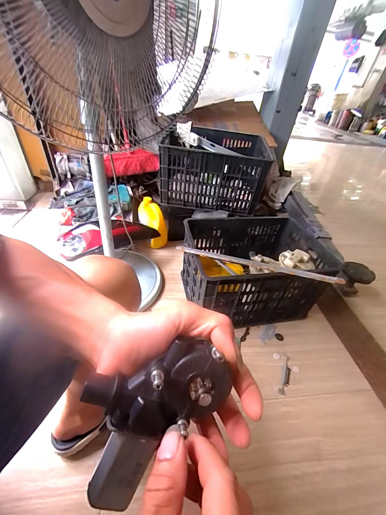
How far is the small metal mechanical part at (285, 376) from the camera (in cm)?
69.8
